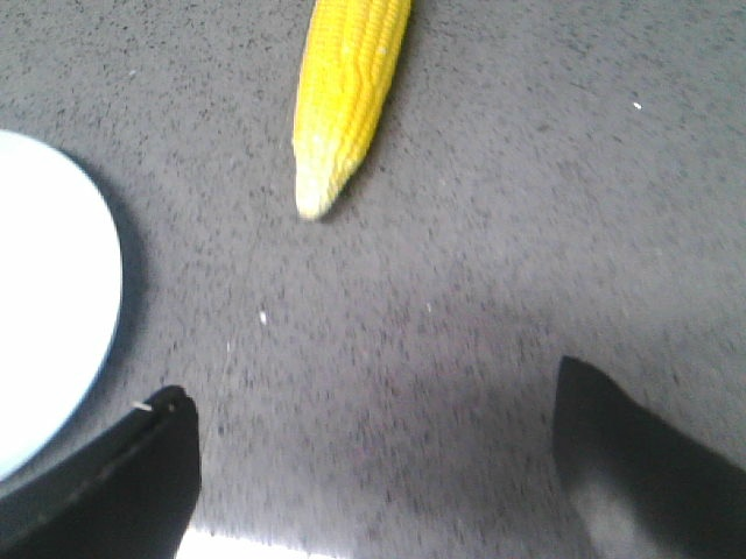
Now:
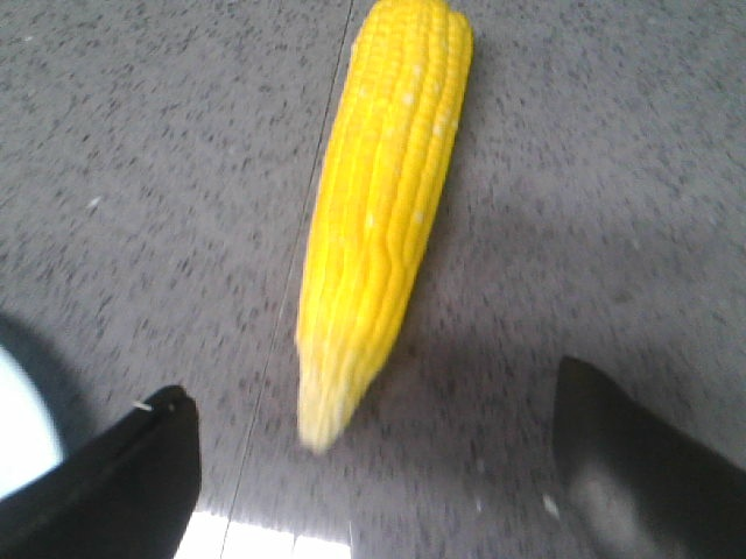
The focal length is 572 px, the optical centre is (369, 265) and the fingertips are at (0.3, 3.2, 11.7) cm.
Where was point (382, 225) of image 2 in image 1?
[354, 50]
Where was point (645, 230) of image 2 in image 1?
[560, 81]
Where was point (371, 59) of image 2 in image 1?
out of view
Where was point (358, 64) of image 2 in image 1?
out of view
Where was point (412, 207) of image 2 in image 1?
[377, 42]
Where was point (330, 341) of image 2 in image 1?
[318, 134]
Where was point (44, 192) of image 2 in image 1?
[93, 66]
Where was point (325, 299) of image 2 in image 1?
[314, 104]
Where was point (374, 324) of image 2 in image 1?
[351, 123]
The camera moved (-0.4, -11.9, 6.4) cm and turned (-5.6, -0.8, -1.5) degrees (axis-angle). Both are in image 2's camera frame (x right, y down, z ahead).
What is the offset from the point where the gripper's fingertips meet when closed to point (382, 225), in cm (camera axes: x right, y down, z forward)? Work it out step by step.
Same point in image 1: (354, 50)
Lens distortion: small
Without the rotation = (354, 50) rotated by (5.6, 0.8, 1.5) degrees = (368, -17)
Parallax in y = -17 - 225 = -242 px
Pixels from centre = -17 - 265 = -282 px
Depth = (focal length * move down - pixels from centre * move ahead) / parallax = (572 * (-11.9) - (-282) * 6.4) / (-242) = (-6806.8 - (-1804.8)) / (-242) = -5002 / (-242) = 20.7 cm
Right of the camera = (x - centre x) * depth / focal length = (382 - 369) * 20.7 / 572 = 0.5 cm
Down from the camera = (y - centre y) * depth / focal length = (225 - 265) * 20.7 / 572 = -1.4 cm
From the fingertips = (right, down, depth) - fingertips = (0.5, -1.4, 20.7) - (0.3, 3.2, 11.7) = (0.2, -4.6, 9.0) cm
If I closed now, would that point be between the fingertips? no
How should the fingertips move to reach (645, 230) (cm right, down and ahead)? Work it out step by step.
Same point in image 1: (560, 81)
Lens distortion: small
Without the rotation = (560, 81) rotated by (5.6, 0.8, 1.5) degrees = (582, 21)
Parallax in y = 21 - 230 = -209 px
Pixels from centre = 21 - 265 = -244 px
Depth = (focal length * move down - pixels from centre * move ahead) / parallax = (572 * (-11.9) - (-244) * 6.4) / (-209) = (-6806.8 - (-1561.6)) / (-209) = -5245.2 / (-209) = 25.1 cm
Right of the camera = (x - centre x) * depth / focal length = (645 - 369) * 25.1 / 572 = 12.1 cm
Down from the camera = (y - centre y) * depth / focal length = (230 - 265) * 25.1 / 572 = -1.5 cm
From the fingertips = (right, down, depth) - fingertips = (12.1, -1.5, 25.1) - (0.3, 3.2, 11.7) = (11.8, -4.7, 13.4) cm
If I closed now, would that point be between the fingertips? no
